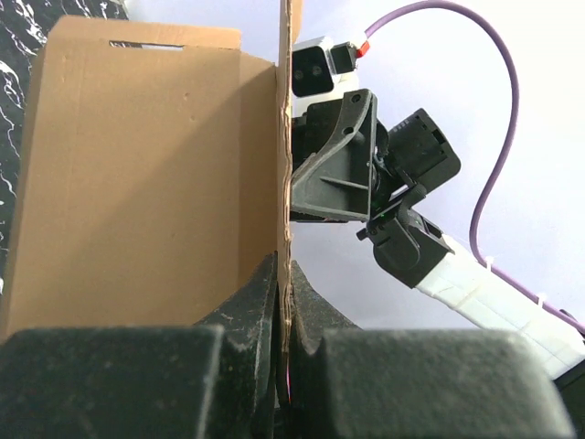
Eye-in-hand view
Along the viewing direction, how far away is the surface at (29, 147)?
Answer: about 18.4 cm
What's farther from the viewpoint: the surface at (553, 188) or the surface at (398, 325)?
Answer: the surface at (398, 325)
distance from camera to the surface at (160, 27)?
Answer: about 20.4 cm
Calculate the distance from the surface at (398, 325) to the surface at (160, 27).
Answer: about 70.3 cm
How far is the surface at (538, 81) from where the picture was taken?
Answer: about 58.1 cm
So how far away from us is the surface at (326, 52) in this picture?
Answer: about 29.5 cm
